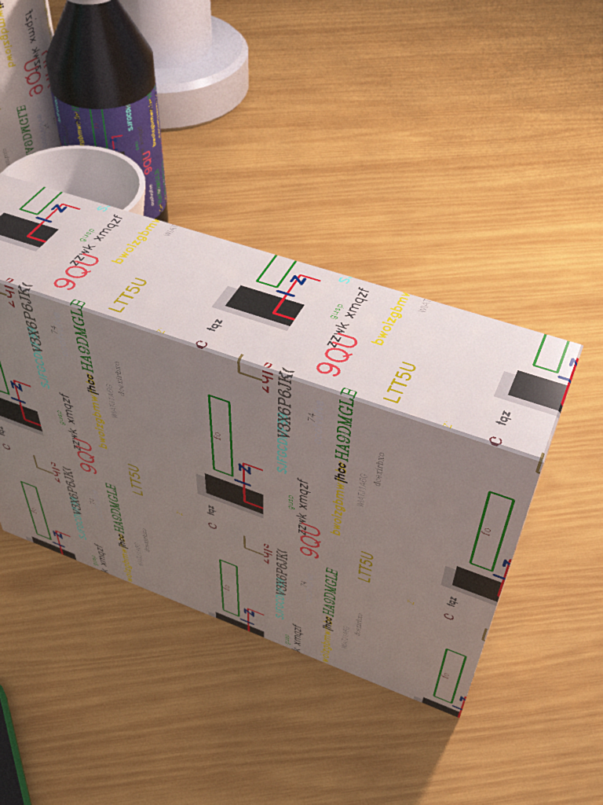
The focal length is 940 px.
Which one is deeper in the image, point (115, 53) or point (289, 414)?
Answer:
Point (115, 53) is further.
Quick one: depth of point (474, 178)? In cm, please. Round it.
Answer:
Depth: 65 centimetres.
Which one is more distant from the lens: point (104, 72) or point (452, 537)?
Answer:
Point (104, 72) is farther.
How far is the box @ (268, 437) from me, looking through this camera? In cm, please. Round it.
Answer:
Roughly 31 centimetres from the viewpoint.
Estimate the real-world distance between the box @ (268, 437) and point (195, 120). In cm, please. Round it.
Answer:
The distance is about 43 centimetres.
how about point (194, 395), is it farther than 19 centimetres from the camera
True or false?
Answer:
True
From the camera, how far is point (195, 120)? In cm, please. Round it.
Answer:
About 67 centimetres.
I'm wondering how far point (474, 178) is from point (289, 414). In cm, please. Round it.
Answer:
The distance is about 40 centimetres.
